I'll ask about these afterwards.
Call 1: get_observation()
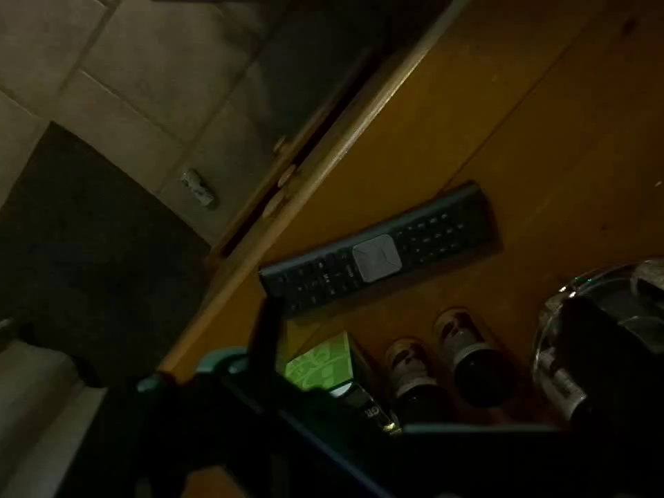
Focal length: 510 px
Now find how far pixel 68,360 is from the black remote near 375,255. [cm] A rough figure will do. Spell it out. one hundred twenty-eight centimetres
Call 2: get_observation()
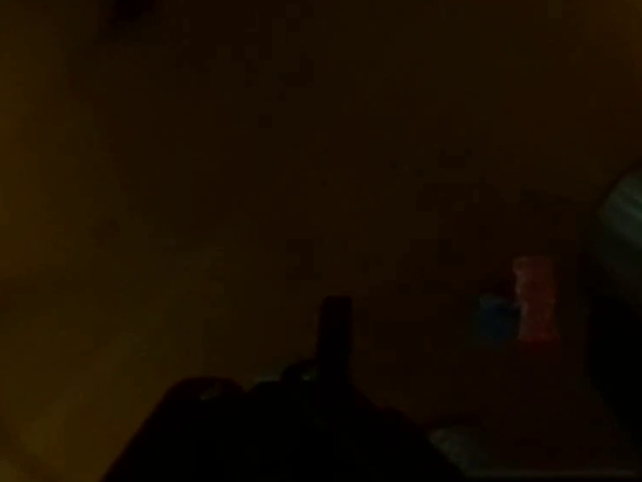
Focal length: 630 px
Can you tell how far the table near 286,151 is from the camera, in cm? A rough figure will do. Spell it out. sixteen centimetres
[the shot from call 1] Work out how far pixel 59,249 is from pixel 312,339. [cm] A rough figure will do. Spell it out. one hundred fourteen centimetres
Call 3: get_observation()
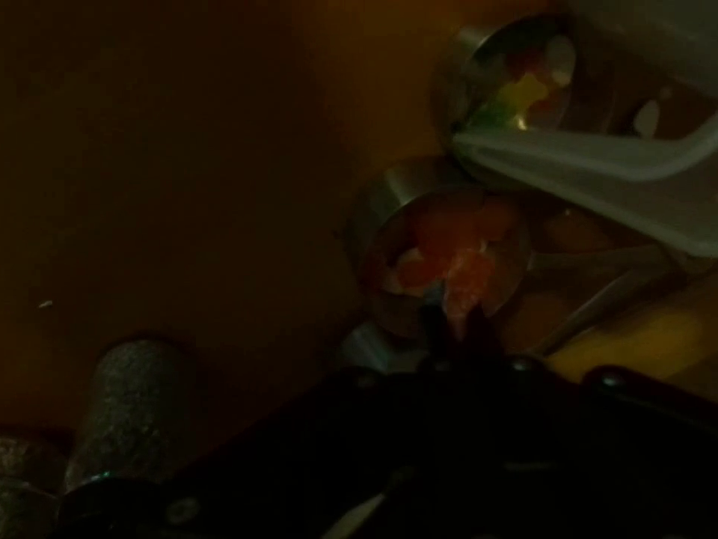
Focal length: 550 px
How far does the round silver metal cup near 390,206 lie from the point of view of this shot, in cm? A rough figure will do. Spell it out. twenty-one centimetres
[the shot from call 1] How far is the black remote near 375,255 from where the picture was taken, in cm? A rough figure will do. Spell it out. forty-one centimetres
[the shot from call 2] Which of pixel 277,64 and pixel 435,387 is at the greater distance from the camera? pixel 435,387
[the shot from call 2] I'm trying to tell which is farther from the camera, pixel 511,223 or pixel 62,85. pixel 511,223
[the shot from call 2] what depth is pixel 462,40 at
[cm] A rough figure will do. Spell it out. sixteen centimetres
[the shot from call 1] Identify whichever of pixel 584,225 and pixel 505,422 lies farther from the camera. pixel 505,422
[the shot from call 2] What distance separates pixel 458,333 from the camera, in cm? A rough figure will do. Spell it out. twenty centimetres
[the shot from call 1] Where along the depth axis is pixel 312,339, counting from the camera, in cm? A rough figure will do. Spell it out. forty-six centimetres
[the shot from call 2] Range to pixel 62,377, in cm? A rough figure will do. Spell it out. eighteen centimetres
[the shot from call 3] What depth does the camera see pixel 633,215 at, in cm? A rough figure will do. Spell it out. fourteen centimetres
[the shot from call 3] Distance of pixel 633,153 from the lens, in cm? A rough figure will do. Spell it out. twelve centimetres
